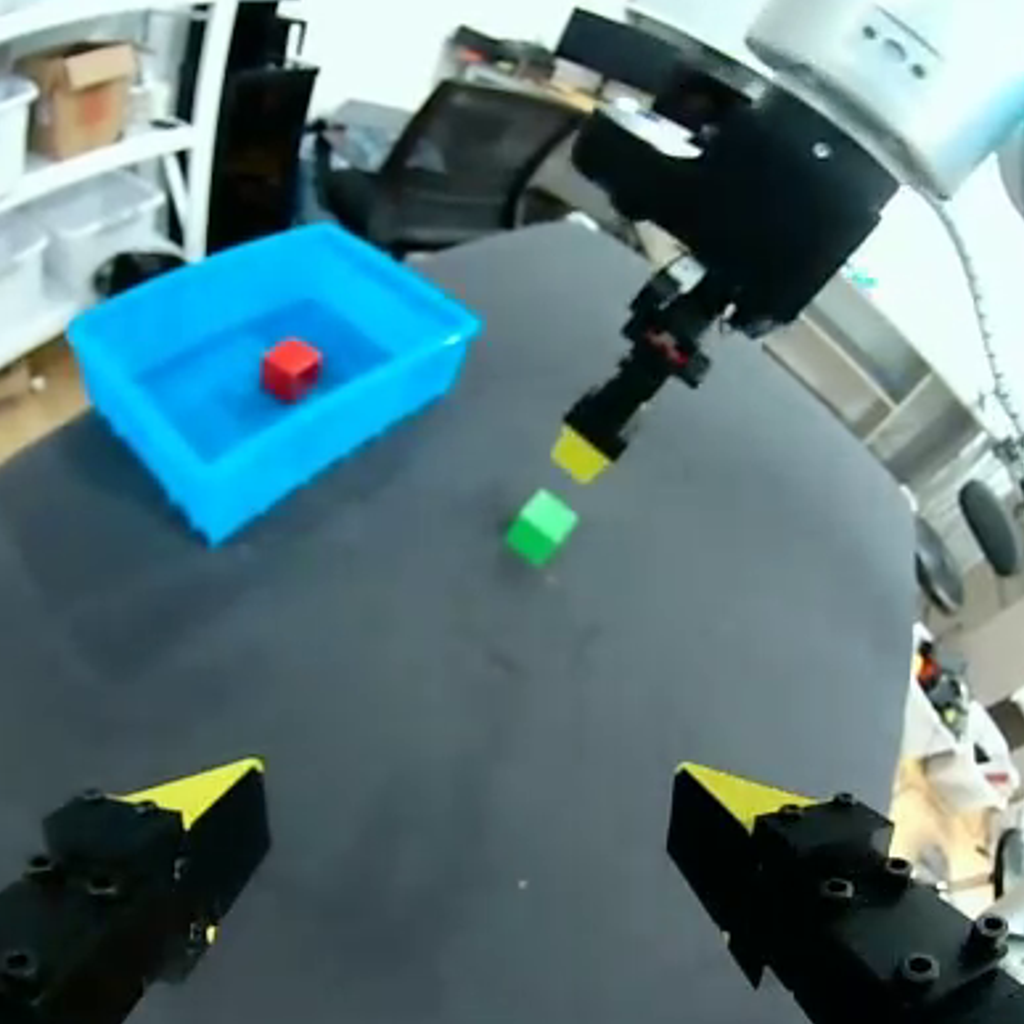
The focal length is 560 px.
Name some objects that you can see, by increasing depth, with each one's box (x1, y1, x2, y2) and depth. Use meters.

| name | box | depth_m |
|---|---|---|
| red cube | [259, 336, 323, 402] | 0.339 |
| blue plastic bin | [66, 225, 479, 545] | 0.342 |
| green cube | [505, 490, 579, 566] | 0.342 |
| white plastic bin | [34, 172, 169, 296] | 0.956 |
| black office chair | [315, 79, 582, 254] | 1.084 |

